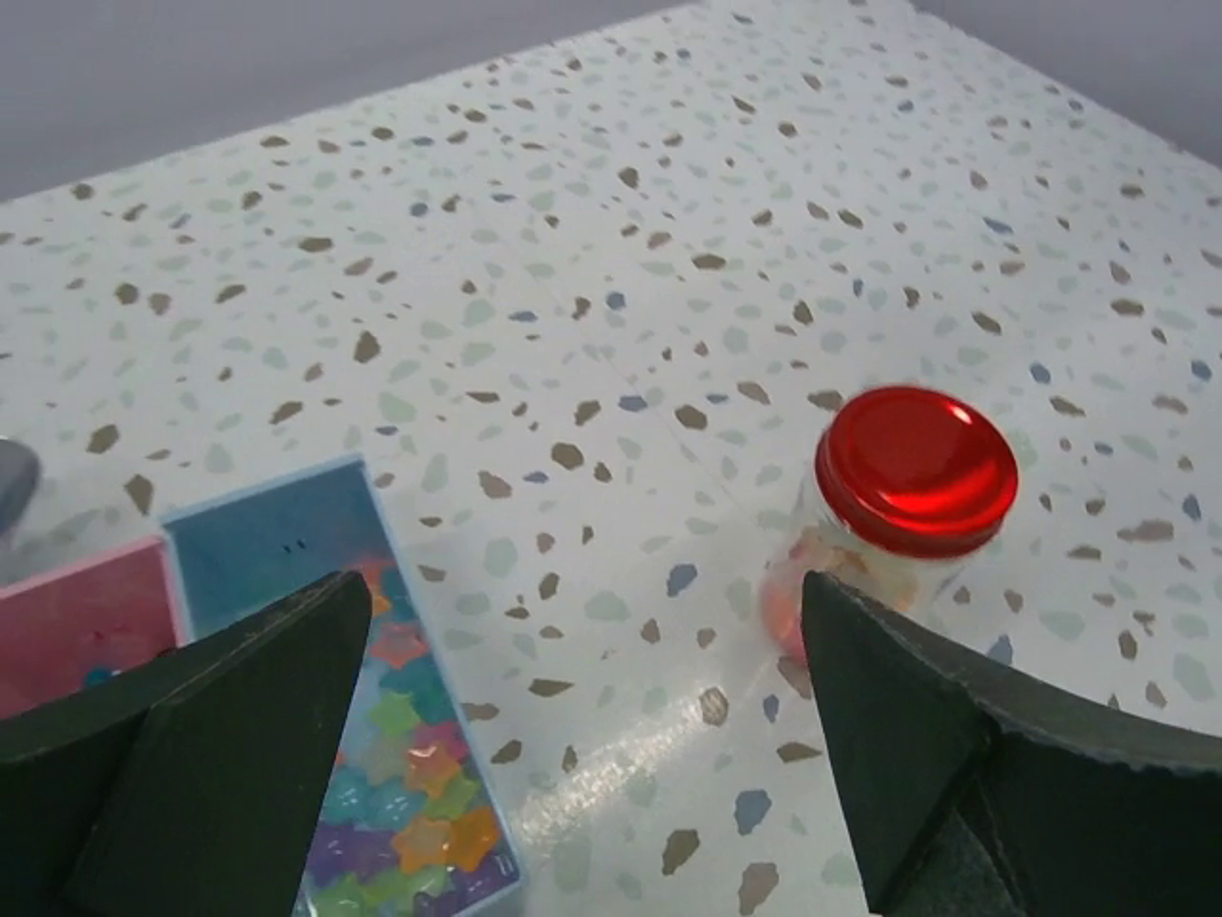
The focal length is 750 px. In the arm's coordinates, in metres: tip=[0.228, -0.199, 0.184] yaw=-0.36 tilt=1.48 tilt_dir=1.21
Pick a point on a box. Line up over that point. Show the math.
Box: pixel (413, 839)
Going straight down, the gripper lands at: (591, 798)
Error right in the picture ≈ -0.064 m
Error up in the picture ≈ -0.017 m
Picture right, in the arm's axes = (cos(yaw), sin(yaw)) = (cos(-0.36), sin(-0.36)) = (0.936, -0.352)
Picture up, in the arm's axes = (-sin(yaw), cos(yaw)) = (0.352, 0.936)
Move = error right * picture right + error up * picture up = -0.064 * (0.936, -0.352) + (-0.017) * (0.352, 0.936) = (-0.066, 0.007) m
Goal = tip + move = (0.228, -0.199) + (-0.066, 0.007) = (0.162, -0.192) m
Distance to move = sqrt((-0.066)^2 + 0.007^2) = 0.066 m
Lined up before moving (within 0.02 m)? 0.066 >= 0.02, so no
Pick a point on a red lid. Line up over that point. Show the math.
Red lid: pixel (913, 469)
Going straight down, the gripper lands at: (591, 798)
Error right in the picture ≈ 0.103 m
Error up in the picture ≈ 0.073 m
Picture right, in the arm's axes = (cos(yaw), sin(yaw)) = (cos(-0.36), sin(-0.36)) = (0.936, -0.352)
Picture up, in the arm's axes = (-sin(yaw), cos(yaw)) = (0.352, 0.936)
Move = error right * picture right + error up * picture up = 0.103 * (0.936, -0.352) + 0.073 * (0.352, 0.936) = (0.122, 0.032) m
Goal = tip + move = (0.228, -0.199) + (0.122, 0.032) = (0.350, -0.167) m
Distance to move = sqrt(0.122^2 + 0.032^2) = 0.126 m
Lined up before moving (within 0.02 m)? 0.126 >= 0.02, so no
